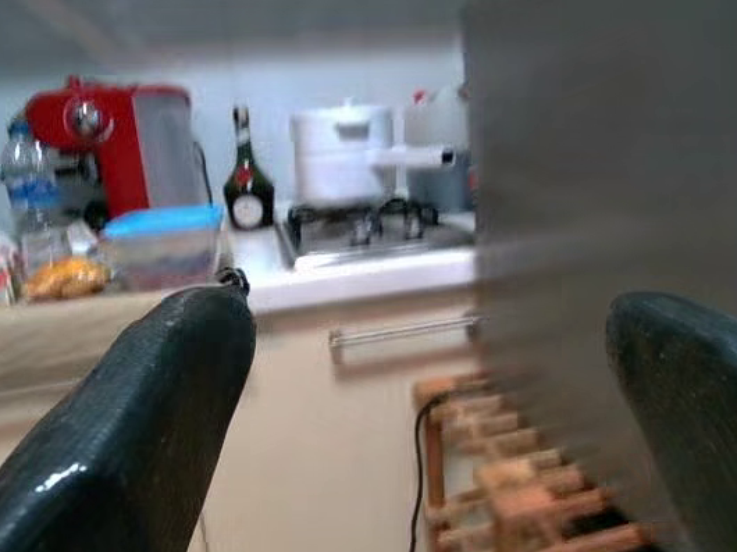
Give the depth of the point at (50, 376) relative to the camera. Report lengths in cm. It's roughly 64.6 cm from the lens.
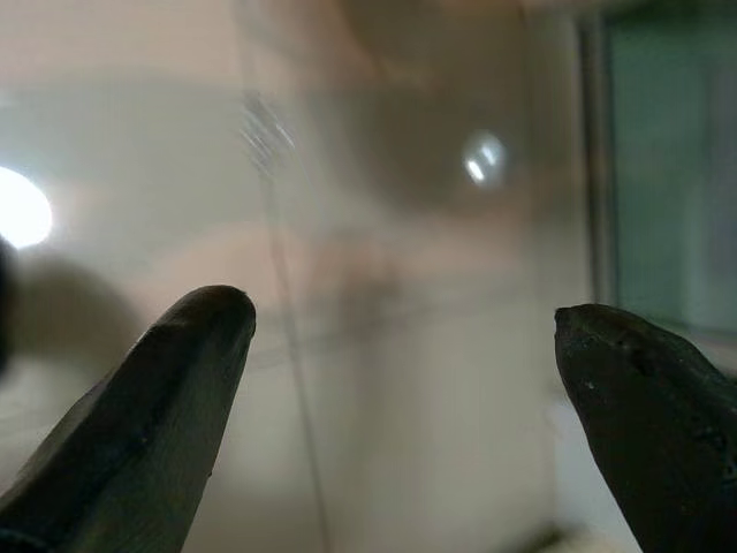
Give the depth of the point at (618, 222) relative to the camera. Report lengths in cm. It's roughly 93.5 cm from the lens.
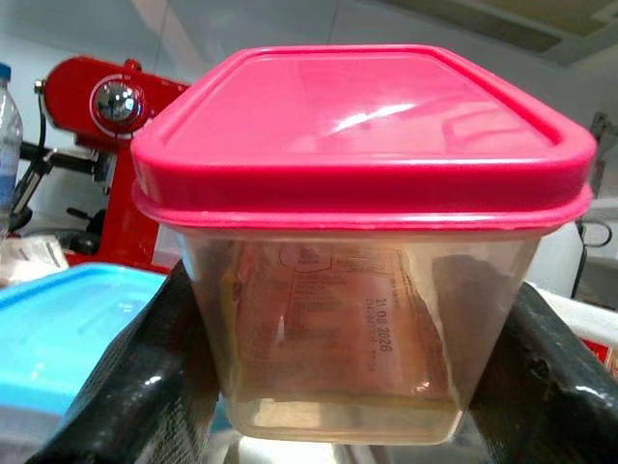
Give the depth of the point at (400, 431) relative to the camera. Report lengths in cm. It's roughly 8.2 cm from the lens.
